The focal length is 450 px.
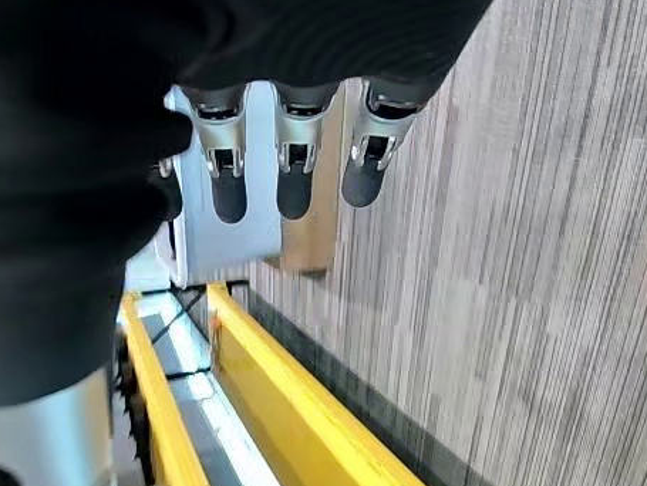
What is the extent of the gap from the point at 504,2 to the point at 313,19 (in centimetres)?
70.0

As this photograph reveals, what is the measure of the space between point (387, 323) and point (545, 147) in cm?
46.7

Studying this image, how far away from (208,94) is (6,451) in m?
0.099

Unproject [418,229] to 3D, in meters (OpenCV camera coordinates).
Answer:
(0.173, -0.023, 0.860)

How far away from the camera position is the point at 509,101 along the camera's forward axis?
0.680 metres

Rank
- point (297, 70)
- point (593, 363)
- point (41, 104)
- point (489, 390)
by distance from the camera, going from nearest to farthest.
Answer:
1. point (41, 104)
2. point (297, 70)
3. point (593, 363)
4. point (489, 390)

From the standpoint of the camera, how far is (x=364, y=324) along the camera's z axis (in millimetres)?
1043

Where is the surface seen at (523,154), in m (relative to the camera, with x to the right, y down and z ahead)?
(0.273, -0.120, 0.673)

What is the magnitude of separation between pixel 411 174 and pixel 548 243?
0.908 feet

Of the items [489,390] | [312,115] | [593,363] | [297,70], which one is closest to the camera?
[297,70]

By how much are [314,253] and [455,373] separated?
1.406ft

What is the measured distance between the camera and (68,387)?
7.2 centimetres

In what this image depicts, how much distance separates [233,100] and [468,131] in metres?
0.665

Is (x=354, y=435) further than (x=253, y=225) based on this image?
No

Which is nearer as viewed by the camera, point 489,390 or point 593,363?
point 593,363

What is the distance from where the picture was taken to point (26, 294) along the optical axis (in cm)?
6.0

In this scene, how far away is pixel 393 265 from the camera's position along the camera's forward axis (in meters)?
0.935

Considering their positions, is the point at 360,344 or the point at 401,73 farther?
the point at 360,344

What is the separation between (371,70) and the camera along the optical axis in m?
0.092

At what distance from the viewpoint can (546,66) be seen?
63.4cm

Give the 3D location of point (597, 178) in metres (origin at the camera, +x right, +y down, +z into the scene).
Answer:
(0.329, -0.076, 0.598)

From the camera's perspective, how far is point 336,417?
2.840ft

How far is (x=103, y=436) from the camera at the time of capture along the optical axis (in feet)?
0.280
